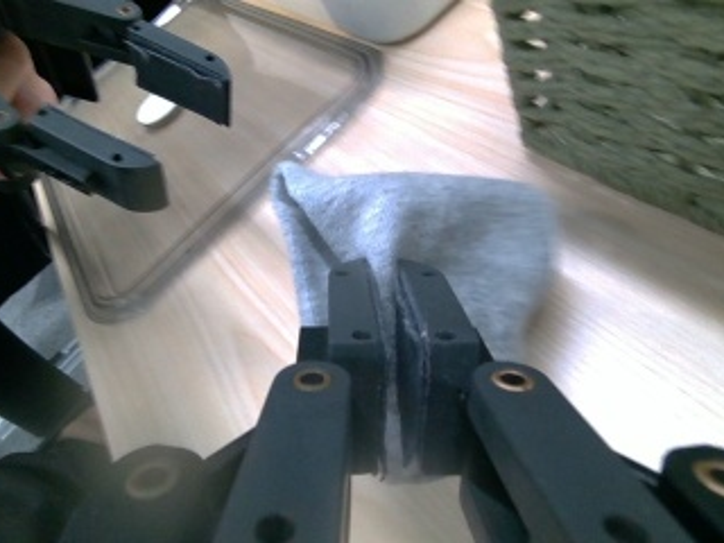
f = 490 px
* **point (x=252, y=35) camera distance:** 0.339 metres.
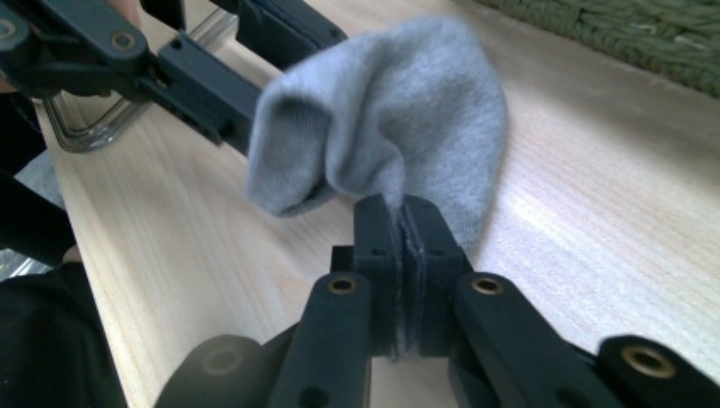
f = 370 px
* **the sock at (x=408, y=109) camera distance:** 0.098 metres.
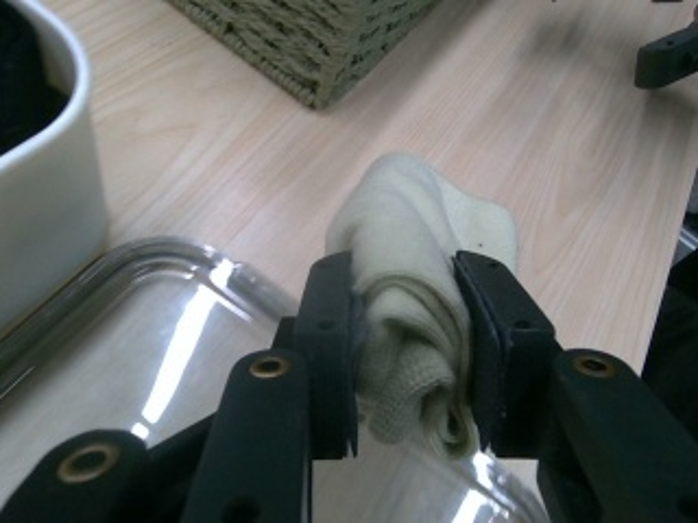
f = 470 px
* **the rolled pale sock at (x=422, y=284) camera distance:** 0.086 metres.
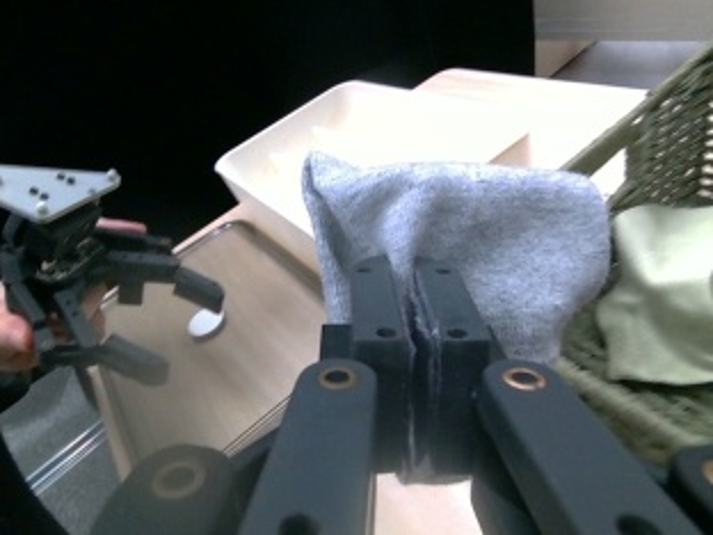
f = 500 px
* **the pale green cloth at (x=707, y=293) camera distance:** 0.242 metres.
